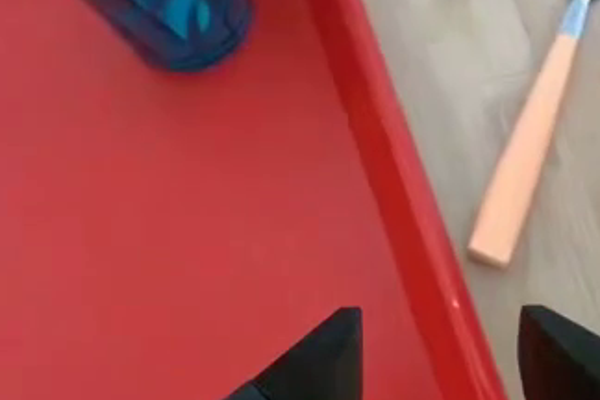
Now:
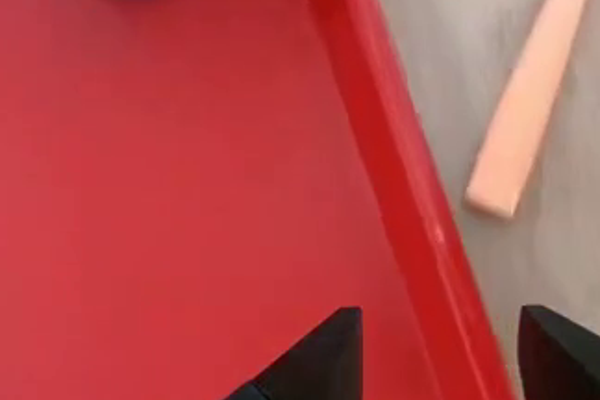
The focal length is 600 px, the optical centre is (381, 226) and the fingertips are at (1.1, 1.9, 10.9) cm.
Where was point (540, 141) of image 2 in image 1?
[529, 203]
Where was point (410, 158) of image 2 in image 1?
[420, 211]
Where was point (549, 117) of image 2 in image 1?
[536, 184]
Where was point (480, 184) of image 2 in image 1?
[480, 238]
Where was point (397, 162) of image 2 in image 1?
[409, 214]
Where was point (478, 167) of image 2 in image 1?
[478, 225]
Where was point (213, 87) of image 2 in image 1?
[252, 153]
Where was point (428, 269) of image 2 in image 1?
[435, 303]
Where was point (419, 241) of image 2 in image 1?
[427, 278]
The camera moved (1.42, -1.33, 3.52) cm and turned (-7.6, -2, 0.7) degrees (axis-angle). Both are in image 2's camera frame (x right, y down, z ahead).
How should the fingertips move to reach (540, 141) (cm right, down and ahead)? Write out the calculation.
Same point in image 1: (529, 203)
Lens distortion: small
Corrected for the turn = (529, 203) rotated by (7.6, 2, -0.7) degrees = (553, 120)
Parallax in y = 120 - 141 = -21 px
Pixels from centre = 120 - 226 = -106 px
Depth = (focal length * move down - pixels from centre * move ahead) / parallax = (600 * (-1.33) - (-106) * 3.52) / (-21) = (-798 - (-373.12)) / (-21) = -424.88 / (-21) = 20.2 cm
Right of the camera = (x - centre x) * depth / focal length = (540 - 381) * 20.2 / 600 = 5.4 cm
Down from the camera = (y - centre y) * depth / focal length = (141 - 226) * 20.2 / 600 = -2.9 cm
Offset = (right, down, depth) - fingertips = (5.4, -2.9, 20.2) - (1.1, 1.9, 10.9) = (4.3, -4.8, 9.3) cm
Between the fingers? no
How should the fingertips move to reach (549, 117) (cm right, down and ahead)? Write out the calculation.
Same point in image 1: (536, 184)
Lens distortion: small
Corrected for the turn = (536, 184) rotated by (7.6, 2, -0.7) degrees = (561, 100)
Parallax in y = 100 - 117 = -17 px
Pixels from centre = 100 - 226 = -126 px
Depth = (focal length * move down - pixels from centre * move ahead) / parallax = (600 * (-1.33) - (-126) * 3.52) / (-17) = (-798 - (-443.52)) / (-17) = -354.48 / (-17) = 20.9 cm
Right of the camera = (x - centre x) * depth / focal length = (549 - 381) * 20.9 / 600 = 5.9 cm
Down from the camera = (y - centre y) * depth / focal length = (117 - 226) * 20.9 / 600 = -3.8 cm
Offset = (right, down, depth) - fingertips = (5.9, -3.8, 20.9) - (1.1, 1.9, 10.9) = (4.8, -5.7, 10.0) cm
Between the fingers? no
